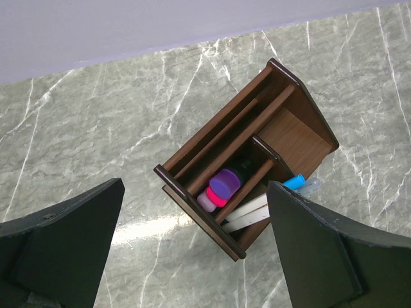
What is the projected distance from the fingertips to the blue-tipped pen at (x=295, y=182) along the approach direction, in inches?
2.8 in
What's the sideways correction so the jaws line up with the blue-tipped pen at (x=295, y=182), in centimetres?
10.5 cm right
